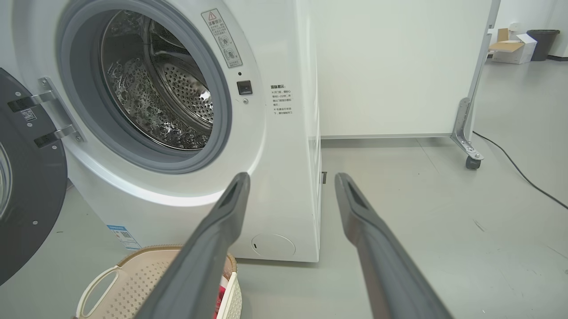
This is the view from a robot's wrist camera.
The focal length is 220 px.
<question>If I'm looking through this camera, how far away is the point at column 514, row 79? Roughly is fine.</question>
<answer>66 inches</answer>
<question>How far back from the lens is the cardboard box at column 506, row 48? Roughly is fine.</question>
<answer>84 inches</answer>
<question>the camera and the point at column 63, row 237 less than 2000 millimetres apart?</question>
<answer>yes</answer>
